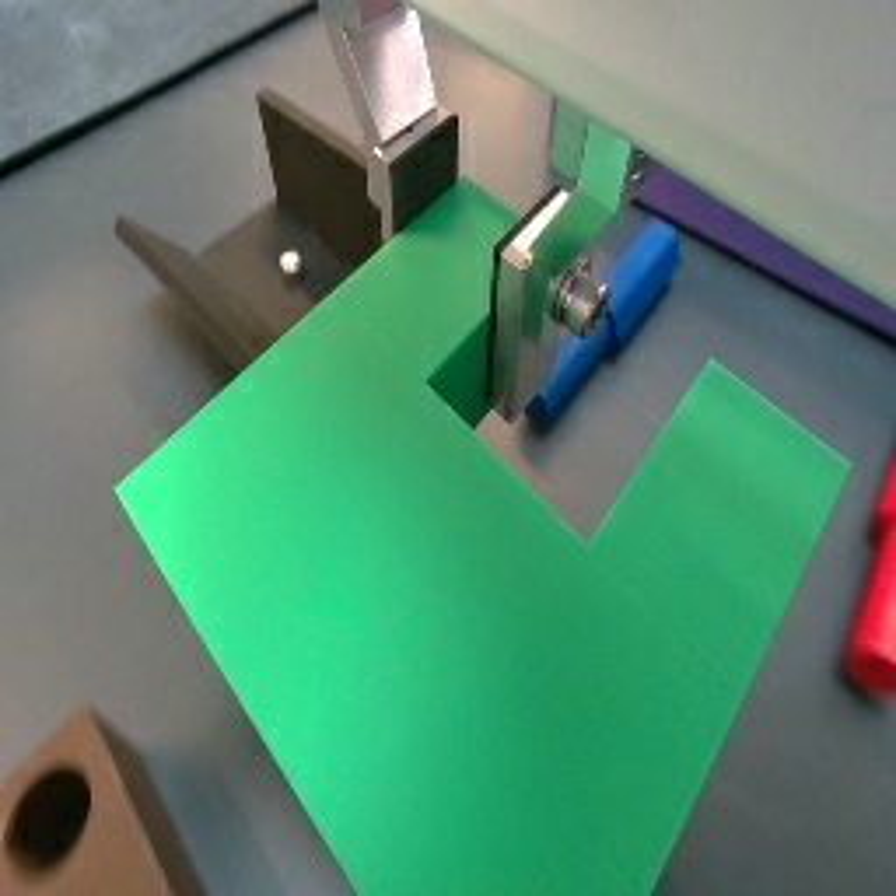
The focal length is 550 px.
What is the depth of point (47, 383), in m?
0.240
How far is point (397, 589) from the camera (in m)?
0.101
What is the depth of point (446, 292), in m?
0.133
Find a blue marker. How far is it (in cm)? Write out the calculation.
Location: (645, 267)
Edges: (539, 426), (671, 228)
Size in the image = √((671 − 539)² + (426 − 228)²) = 238 px
Physical size ≈ 9.9 cm
Depth = focal length × physical size / size in the image = 550 × 9.9 / 238 = 22.9 cm
